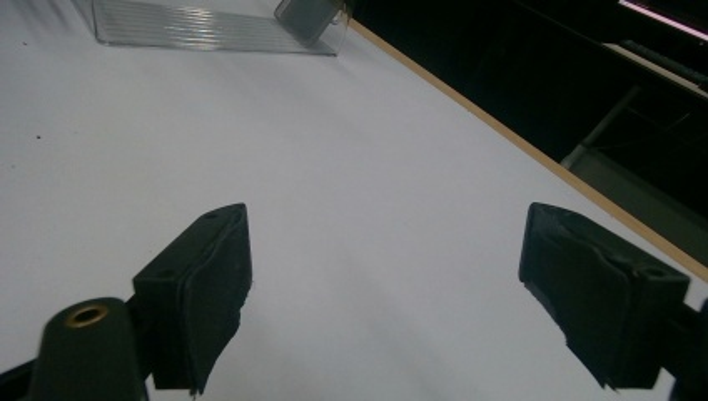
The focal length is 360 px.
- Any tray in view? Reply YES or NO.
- YES
